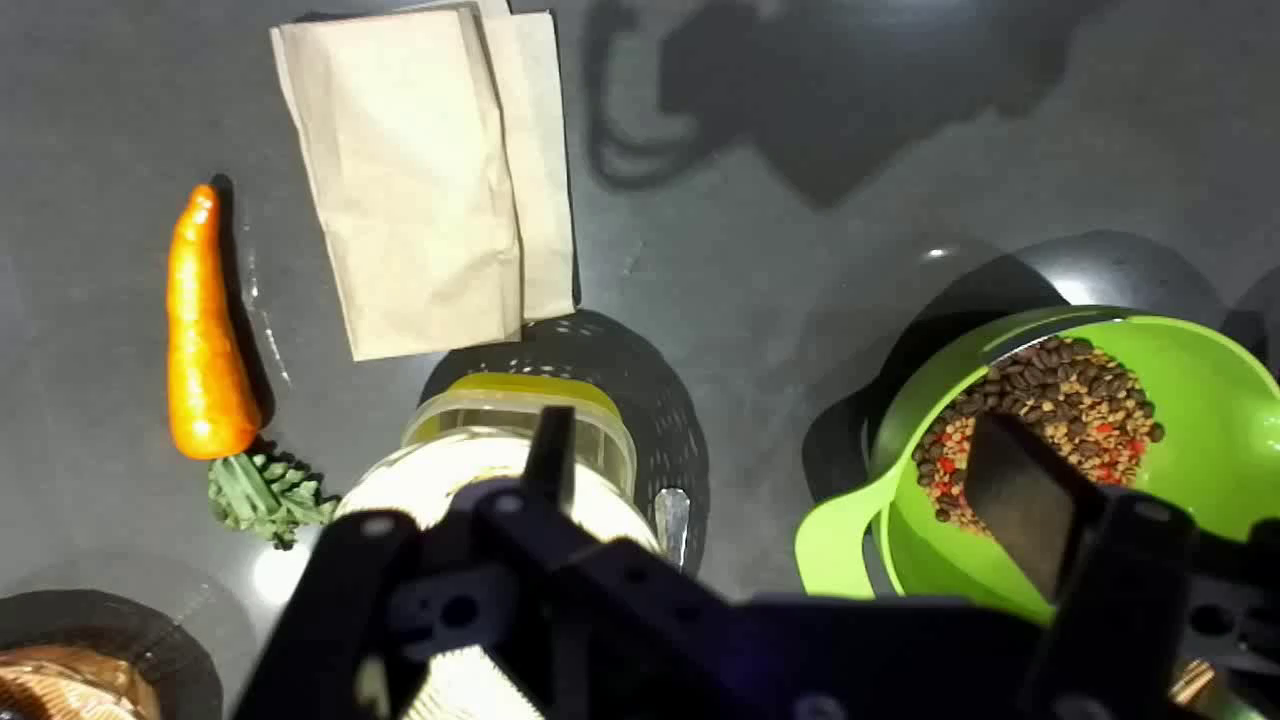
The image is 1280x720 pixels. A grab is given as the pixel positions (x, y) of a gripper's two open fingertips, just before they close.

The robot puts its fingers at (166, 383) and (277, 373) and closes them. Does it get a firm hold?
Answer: Yes

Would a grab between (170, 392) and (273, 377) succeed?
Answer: Yes

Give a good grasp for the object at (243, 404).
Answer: [[159, 400], [286, 373]]

